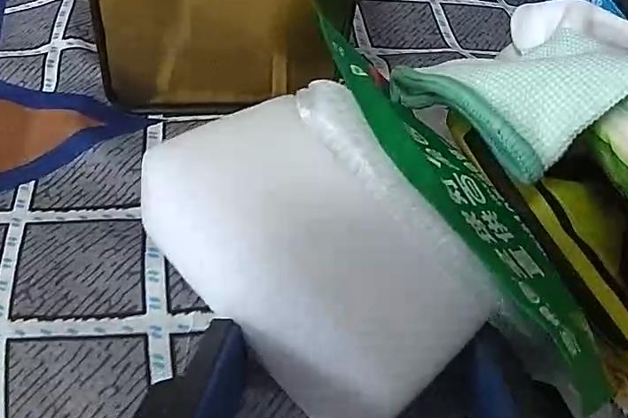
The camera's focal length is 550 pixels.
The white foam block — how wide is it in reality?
4.7 centimeters.
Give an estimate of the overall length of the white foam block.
7.4 centimeters.
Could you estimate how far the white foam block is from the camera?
11.1 centimeters.
